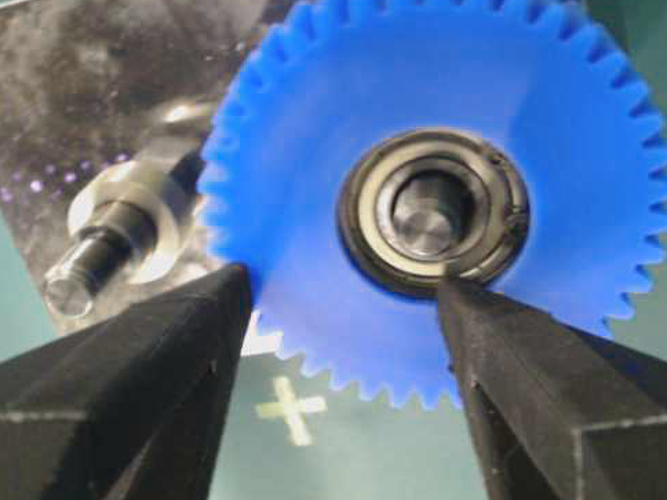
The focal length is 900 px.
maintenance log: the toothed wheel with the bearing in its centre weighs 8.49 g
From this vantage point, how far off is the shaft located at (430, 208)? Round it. about 16 cm
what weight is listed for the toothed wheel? it's listed as weighing 8.49 g.
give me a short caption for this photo a dark two-fingered gripper reaches over a big toothed gear with a bearing in its middle.
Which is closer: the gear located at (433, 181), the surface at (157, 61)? the gear located at (433, 181)
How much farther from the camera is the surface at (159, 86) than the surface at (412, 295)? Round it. about 5 cm
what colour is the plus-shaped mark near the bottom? pale yellow
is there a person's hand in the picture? no, there isn't
